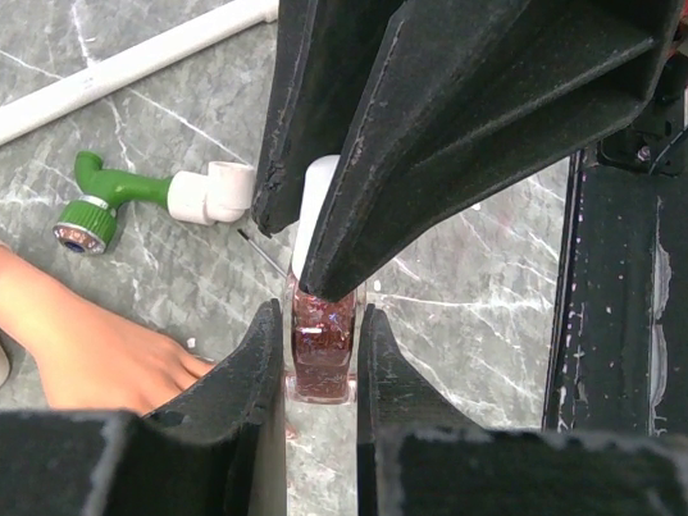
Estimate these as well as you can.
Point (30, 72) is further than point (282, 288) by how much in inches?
3.2 inches
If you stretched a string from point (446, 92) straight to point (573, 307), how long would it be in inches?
14.6 inches
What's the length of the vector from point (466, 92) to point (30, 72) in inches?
20.9 inches
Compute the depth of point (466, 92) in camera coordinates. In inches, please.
3.5 inches
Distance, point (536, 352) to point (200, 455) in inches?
15.4 inches
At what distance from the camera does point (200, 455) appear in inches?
1.7 inches
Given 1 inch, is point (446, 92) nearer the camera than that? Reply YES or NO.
NO
